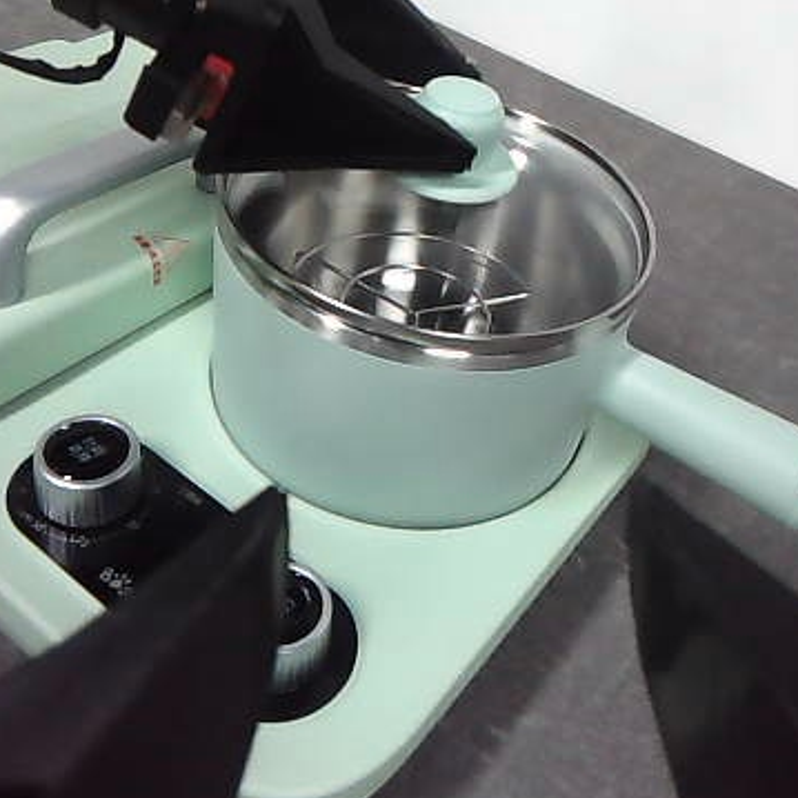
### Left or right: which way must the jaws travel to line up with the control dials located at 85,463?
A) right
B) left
B

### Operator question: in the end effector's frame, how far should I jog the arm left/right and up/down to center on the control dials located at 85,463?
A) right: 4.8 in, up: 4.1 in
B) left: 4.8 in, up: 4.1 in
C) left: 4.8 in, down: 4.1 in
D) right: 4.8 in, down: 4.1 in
C

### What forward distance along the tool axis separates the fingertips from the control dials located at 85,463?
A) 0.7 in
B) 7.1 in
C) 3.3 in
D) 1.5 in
B

